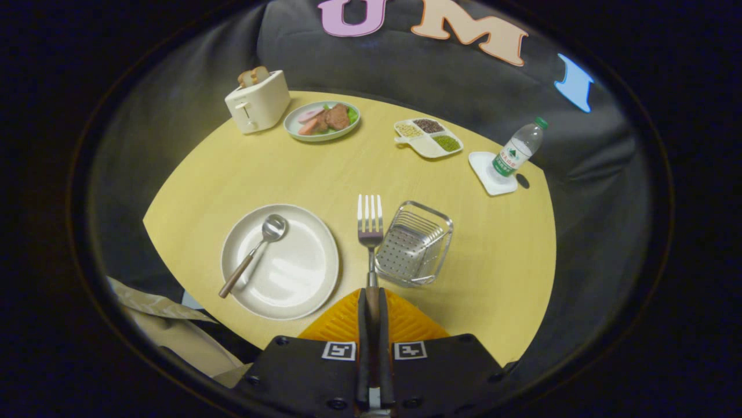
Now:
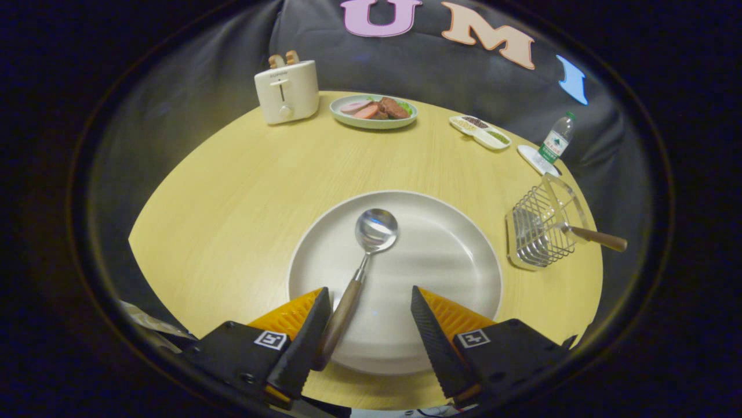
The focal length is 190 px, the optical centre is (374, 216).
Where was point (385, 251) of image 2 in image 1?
[274, 243]
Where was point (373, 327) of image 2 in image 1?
[258, 286]
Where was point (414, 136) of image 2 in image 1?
[347, 146]
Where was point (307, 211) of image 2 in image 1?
[245, 211]
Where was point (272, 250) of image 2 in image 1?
[224, 234]
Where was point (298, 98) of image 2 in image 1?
[260, 115]
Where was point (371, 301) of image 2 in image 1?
[260, 271]
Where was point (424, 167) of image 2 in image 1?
[334, 179]
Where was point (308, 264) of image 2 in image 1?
[234, 245]
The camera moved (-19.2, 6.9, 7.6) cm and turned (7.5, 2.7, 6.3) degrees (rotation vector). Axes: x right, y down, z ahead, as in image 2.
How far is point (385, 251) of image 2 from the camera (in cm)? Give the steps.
In image 1: (274, 243)
Lens distortion: too large to triangulate
Estimated depth ≈ 20.4 cm
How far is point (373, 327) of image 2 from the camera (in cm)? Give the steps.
In image 1: (258, 286)
Lens distortion: too large to triangulate
Estimated depth ≈ 15.5 cm
